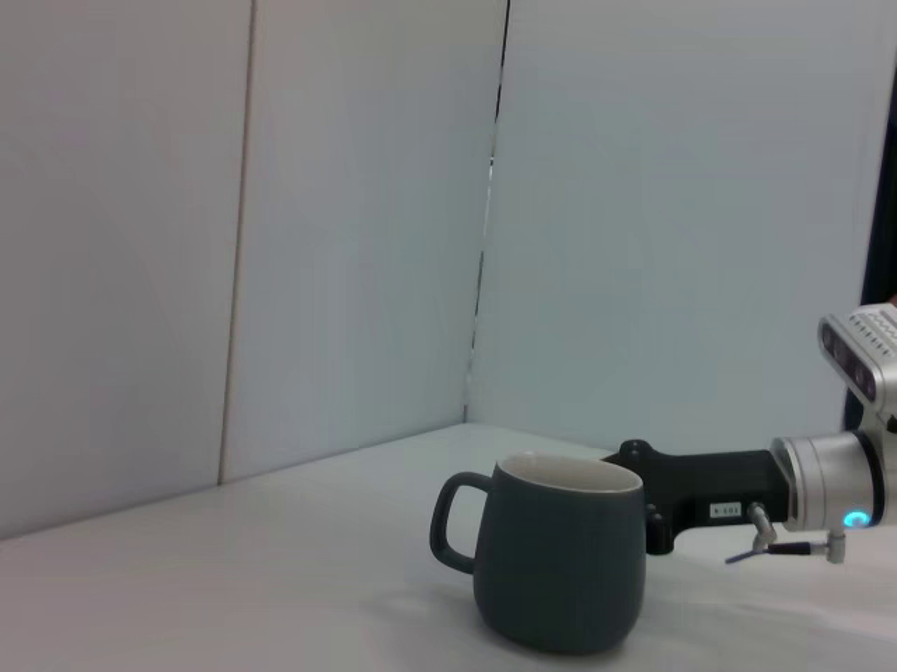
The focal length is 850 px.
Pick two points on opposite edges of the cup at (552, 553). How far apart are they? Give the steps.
Actual size: about 12.4 cm
Edges: (433, 553), (644, 553)
Apparent size = 644 - 433 = 211 px
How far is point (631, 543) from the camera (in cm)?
44.8
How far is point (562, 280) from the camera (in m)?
0.951
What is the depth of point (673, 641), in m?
0.469
